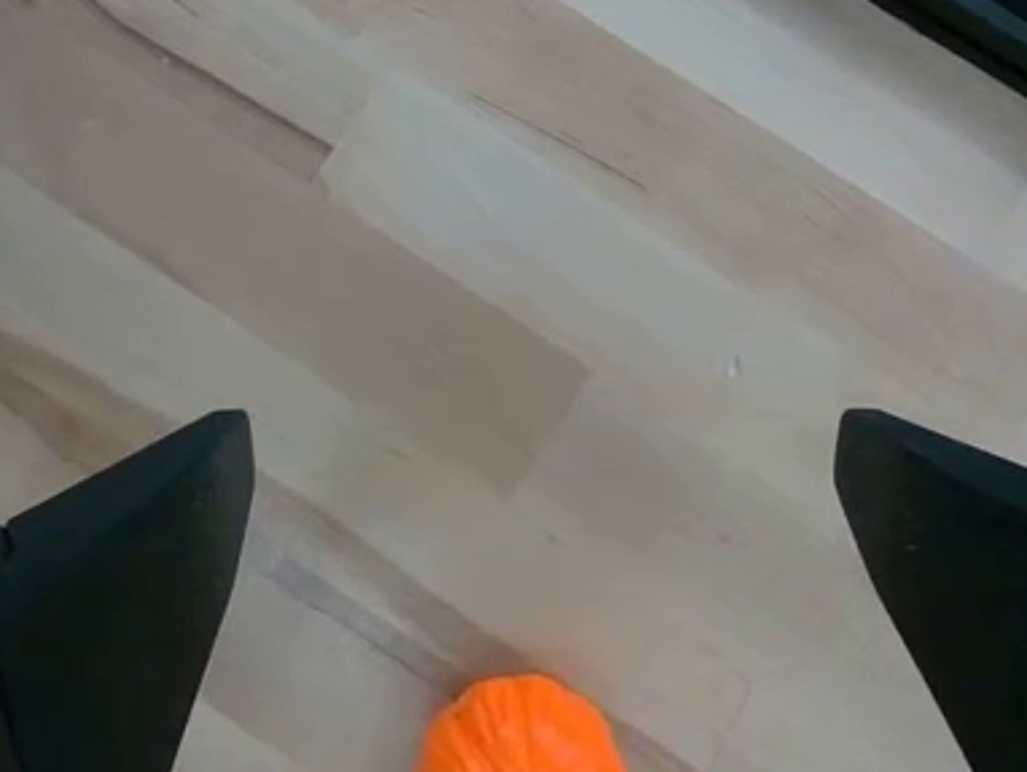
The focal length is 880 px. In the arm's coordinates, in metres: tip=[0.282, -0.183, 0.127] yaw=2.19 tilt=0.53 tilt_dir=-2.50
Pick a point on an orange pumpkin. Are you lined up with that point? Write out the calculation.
Orange pumpkin: at (520, 735)
Spot straight below the gripper: (536, 447)
Offset right in the picture ~ -0.006 m
Offset up in the picture ~ -0.067 m
Picture right, in the arm's axes = (cos(yaw), sin(yaw)) = (cos(2.19), sin(2.19)) = (-0.580, 0.814)
Picture up, in the arm's axes = (-sin(yaw), cos(yaw)) = (-0.814, -0.580)
Move = offset right * picture right + offset up * picture up = -0.006 * (-0.580, 0.814) + (-0.067) * (-0.814, -0.580) = (0.058, 0.034) m
Target = tip + move = (0.282, -0.183) + (0.058, 0.034) = (0.340, -0.149) m
Length of the move = sqrt(0.058**2 + 0.034**2) = 0.067 m
Lined up (within 0.02 m)? 0.067 >= 0.02, so no
